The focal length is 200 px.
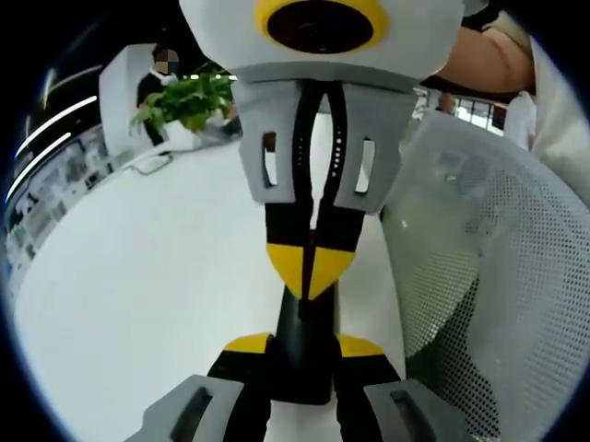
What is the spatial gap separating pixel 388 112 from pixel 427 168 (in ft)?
0.552

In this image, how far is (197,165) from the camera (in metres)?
0.419

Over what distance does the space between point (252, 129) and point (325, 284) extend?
96 mm

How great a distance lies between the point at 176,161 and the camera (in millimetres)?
481

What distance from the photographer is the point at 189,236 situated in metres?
0.212

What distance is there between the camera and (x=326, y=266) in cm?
10.8

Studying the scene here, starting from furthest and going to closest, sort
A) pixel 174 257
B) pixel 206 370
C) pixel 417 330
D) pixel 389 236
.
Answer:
pixel 389 236, pixel 174 257, pixel 417 330, pixel 206 370

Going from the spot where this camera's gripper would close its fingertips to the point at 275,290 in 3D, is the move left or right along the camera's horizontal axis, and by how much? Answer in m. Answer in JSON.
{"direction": "left", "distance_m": 0.022}

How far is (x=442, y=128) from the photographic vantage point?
6.49 inches

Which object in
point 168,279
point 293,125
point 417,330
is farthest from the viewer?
point 168,279

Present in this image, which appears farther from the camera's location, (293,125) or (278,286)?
(278,286)

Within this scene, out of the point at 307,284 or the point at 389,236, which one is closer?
the point at 307,284

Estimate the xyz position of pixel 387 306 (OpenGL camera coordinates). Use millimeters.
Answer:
(68, -56, -142)

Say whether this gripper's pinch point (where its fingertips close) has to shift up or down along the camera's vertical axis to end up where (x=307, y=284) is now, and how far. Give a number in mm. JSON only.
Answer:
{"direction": "up", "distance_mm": 20}

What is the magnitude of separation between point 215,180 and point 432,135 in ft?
1.192

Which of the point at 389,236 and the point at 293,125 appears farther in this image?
the point at 389,236

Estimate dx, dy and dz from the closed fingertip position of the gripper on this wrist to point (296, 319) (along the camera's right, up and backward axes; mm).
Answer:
(-3, -6, -3)

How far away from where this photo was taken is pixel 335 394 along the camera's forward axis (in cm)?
8.7

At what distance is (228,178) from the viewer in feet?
1.104

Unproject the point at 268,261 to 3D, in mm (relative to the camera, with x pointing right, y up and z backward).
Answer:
(-34, -23, -183)

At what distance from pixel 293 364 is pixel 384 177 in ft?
0.367

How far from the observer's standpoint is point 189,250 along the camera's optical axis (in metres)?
0.193

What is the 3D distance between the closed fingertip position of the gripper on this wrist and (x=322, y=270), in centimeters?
3.7

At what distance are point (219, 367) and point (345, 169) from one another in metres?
0.105

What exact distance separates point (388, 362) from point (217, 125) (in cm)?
73.5

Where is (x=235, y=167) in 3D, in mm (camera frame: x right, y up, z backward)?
(-148, 151, -381)

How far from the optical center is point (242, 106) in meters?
0.071
